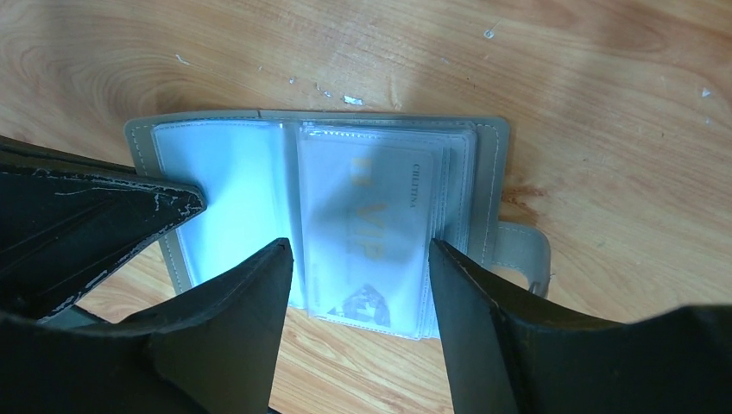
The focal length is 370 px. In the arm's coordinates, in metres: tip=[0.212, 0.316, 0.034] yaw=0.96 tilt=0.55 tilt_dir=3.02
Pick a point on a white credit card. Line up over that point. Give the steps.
White credit card: at (367, 183)
Spot straight below the gripper: (356, 236)
Offset right in the image ≈ 0.005 m
Offset up in the image ≈ 0.024 m
Image right, in the arm's axes = (cos(yaw), sin(yaw)) = (cos(0.96), sin(0.96)) = (0.574, 0.819)
Image up, in the arm's axes = (-sin(yaw), cos(yaw)) = (-0.819, 0.574)
Move = offset right × image right + offset up × image up = 0.005 × (0.574, 0.819) + 0.024 × (-0.819, 0.574) = (-0.017, 0.018) m
New position = tip + move = (0.212, 0.316) + (-0.017, 0.018) = (0.195, 0.334) m
Distance to move = √((-0.017)² + 0.018²) = 0.025 m
Lined up already (within 0.02 m)? 0.025 ≥ 0.02, so no
